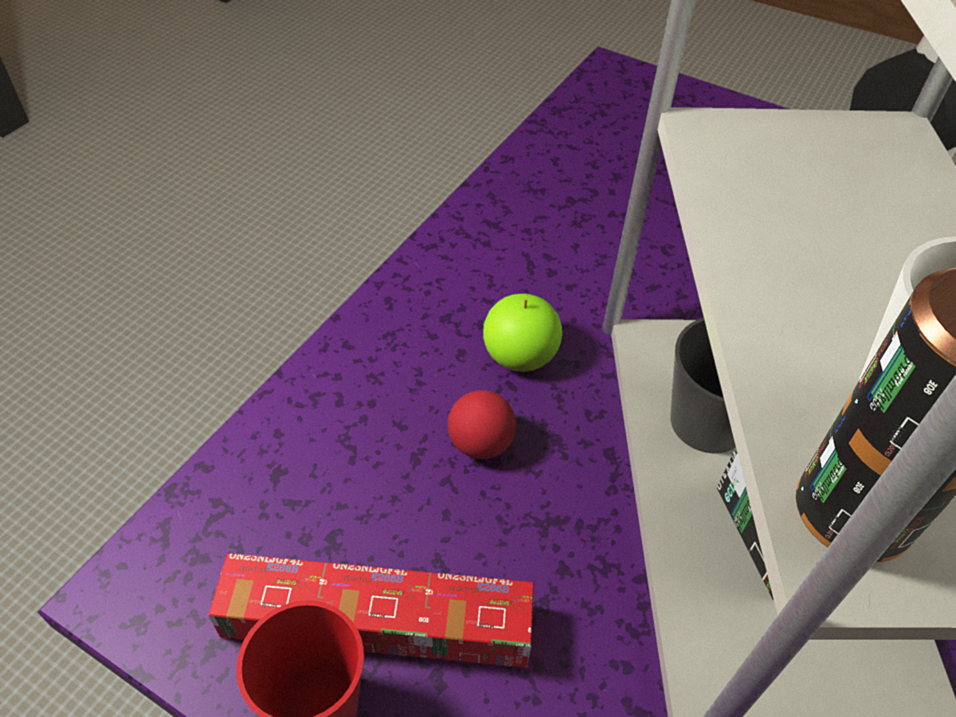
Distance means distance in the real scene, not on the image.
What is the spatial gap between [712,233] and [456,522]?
0.939 ft

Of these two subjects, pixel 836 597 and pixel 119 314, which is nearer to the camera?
pixel 836 597

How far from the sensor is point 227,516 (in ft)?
2.084

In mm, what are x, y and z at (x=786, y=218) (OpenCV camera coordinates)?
(190, -86, 516)

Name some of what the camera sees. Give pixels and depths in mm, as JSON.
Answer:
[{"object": "box", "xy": [385, 607], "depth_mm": 553}, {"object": "ball", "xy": [481, 425], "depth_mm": 636}]

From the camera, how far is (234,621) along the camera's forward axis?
551mm

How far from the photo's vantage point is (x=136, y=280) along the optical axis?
5.979 feet

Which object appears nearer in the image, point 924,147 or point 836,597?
point 836,597

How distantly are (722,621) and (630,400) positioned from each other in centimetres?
19.4

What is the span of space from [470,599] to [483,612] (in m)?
0.012

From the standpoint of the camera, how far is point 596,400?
0.716m

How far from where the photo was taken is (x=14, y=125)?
214.1 cm

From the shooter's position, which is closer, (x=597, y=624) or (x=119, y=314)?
(x=597, y=624)

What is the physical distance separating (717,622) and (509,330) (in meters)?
0.272

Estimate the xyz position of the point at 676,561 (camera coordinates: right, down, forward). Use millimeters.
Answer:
(144, 147, 607)

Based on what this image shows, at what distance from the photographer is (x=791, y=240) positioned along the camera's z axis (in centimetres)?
50.3

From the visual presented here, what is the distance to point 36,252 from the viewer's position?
1868 mm

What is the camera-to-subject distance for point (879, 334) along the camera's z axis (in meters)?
0.377
